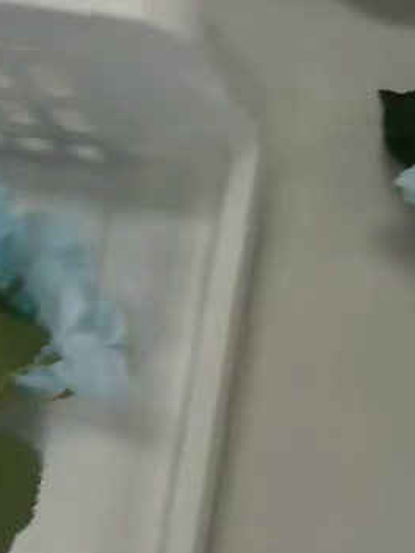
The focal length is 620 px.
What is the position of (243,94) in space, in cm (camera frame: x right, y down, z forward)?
(1.8, -9.1, 31.6)

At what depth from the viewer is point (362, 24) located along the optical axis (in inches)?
12.40

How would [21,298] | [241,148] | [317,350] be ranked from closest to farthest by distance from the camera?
[21,298]
[241,148]
[317,350]

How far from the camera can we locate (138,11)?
0.654 feet

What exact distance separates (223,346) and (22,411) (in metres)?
0.108

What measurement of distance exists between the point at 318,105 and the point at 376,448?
175mm

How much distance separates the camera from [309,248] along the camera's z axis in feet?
1.016

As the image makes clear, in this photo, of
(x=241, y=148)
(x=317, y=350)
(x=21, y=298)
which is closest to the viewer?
(x=21, y=298)

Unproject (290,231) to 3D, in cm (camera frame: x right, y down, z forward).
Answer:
(4.2, -2.2, 31.1)

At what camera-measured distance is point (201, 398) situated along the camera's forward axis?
267 millimetres

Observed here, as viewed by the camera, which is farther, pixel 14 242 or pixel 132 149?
pixel 132 149

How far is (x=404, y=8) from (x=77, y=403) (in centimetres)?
25.6

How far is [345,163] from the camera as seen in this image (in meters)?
0.311

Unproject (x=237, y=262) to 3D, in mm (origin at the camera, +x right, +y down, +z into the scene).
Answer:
(13, -6, 269)

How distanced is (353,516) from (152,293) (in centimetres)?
15.1

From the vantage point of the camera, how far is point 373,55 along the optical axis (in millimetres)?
314

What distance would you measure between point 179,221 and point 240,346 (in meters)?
0.070

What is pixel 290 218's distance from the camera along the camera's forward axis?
311 millimetres

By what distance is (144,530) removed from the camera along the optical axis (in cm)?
29.9

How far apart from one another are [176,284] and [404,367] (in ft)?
0.399

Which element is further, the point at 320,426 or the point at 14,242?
the point at 320,426

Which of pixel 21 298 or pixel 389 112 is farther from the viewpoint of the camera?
pixel 389 112

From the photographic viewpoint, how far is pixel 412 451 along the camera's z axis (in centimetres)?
30.2
